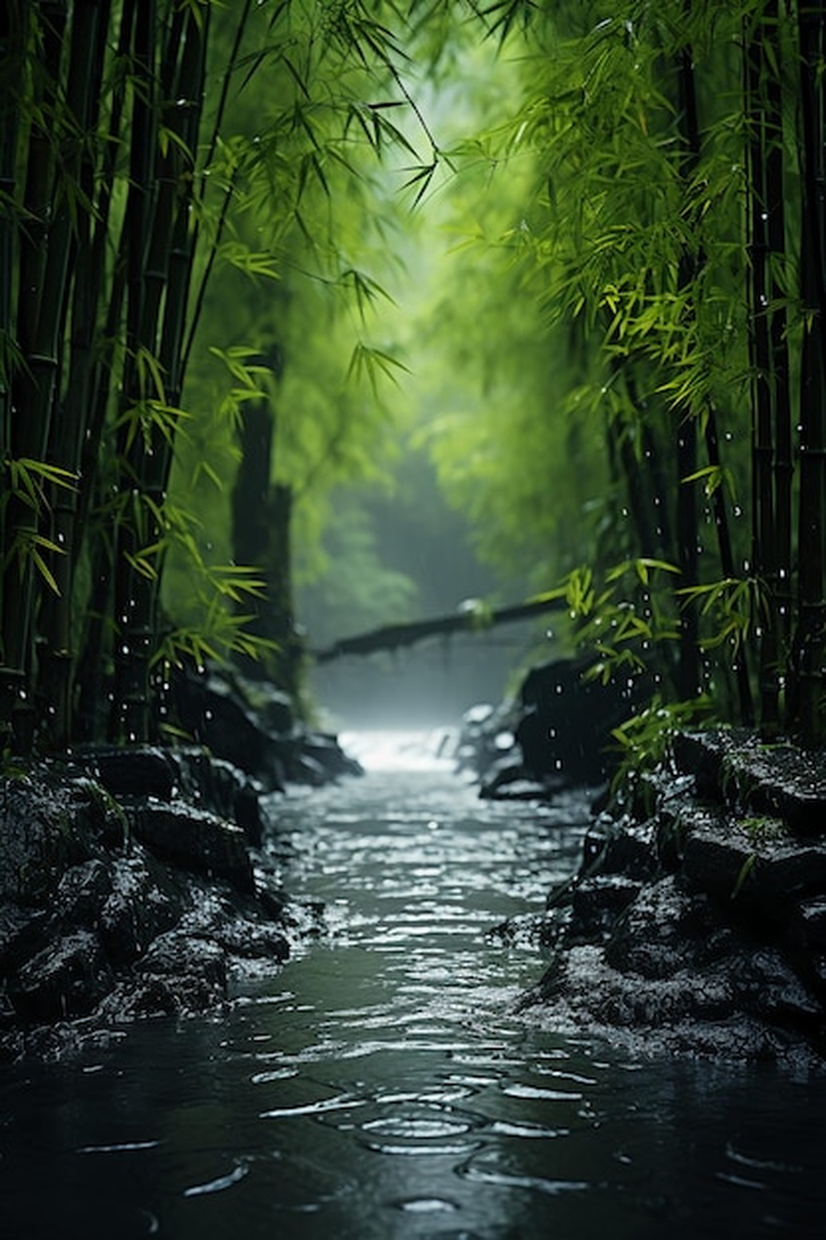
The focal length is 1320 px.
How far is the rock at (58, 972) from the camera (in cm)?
314.8
